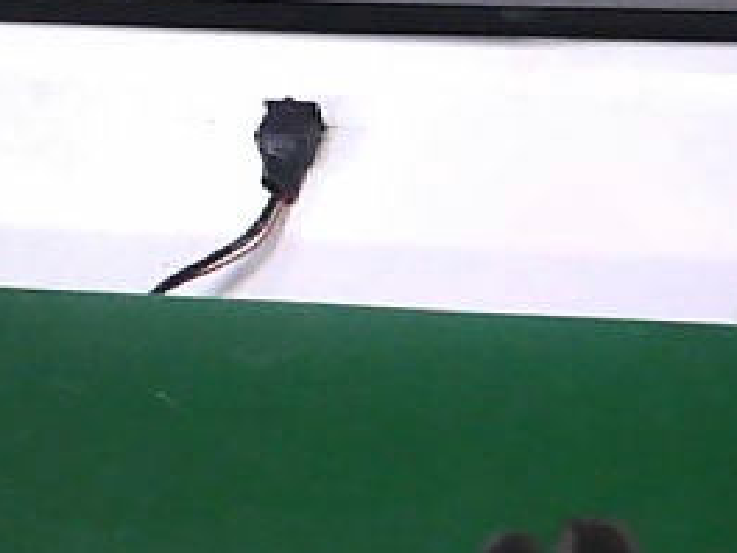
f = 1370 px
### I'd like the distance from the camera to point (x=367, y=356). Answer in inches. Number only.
14.8

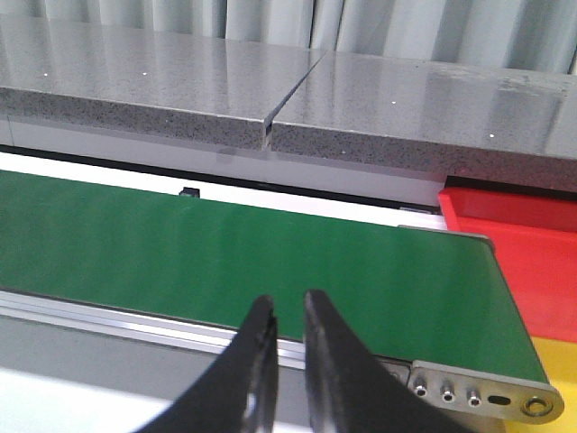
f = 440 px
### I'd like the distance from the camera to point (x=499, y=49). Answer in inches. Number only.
40.7

